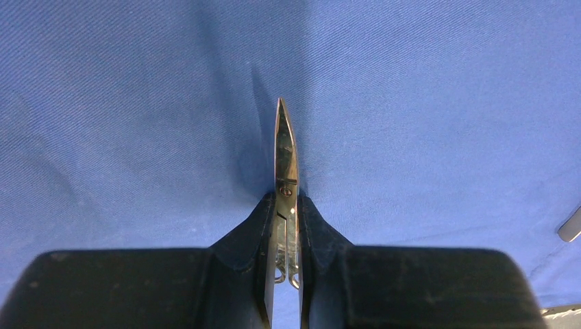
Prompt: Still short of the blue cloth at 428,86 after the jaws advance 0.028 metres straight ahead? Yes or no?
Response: No

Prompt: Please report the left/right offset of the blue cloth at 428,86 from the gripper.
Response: 5.7 centimetres to the right

